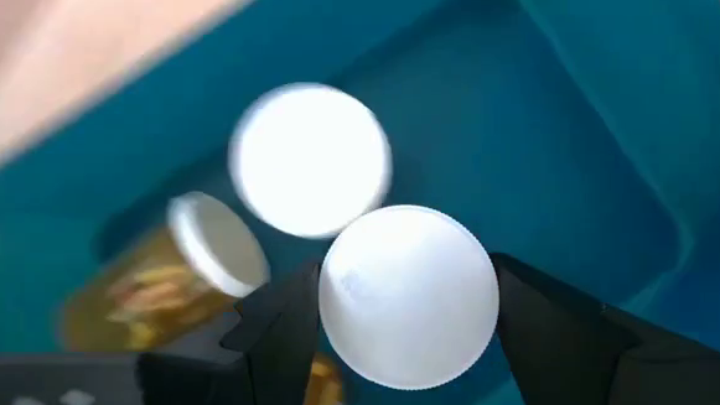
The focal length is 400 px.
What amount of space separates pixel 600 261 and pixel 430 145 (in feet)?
0.321

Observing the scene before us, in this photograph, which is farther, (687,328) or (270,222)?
(687,328)

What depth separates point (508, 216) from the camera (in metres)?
0.189

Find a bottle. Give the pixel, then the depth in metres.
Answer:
(408, 292), 0.098 metres

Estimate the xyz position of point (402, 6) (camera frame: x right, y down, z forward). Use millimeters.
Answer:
(19, -88, 180)

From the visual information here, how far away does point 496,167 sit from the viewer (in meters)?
0.189

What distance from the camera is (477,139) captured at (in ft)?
0.620

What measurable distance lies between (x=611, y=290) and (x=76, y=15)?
0.944 ft

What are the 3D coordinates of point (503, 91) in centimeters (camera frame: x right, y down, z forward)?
(6.8, -5.3, 18.8)

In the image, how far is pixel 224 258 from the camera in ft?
0.485

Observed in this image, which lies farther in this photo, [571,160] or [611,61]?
[571,160]

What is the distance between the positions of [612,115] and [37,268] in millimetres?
243

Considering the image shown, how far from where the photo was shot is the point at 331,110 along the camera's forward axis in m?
0.120

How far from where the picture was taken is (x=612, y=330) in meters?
0.062

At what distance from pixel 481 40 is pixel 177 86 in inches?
5.30

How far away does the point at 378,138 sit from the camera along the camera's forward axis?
0.390ft

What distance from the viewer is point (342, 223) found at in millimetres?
118

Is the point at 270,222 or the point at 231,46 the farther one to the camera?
the point at 231,46
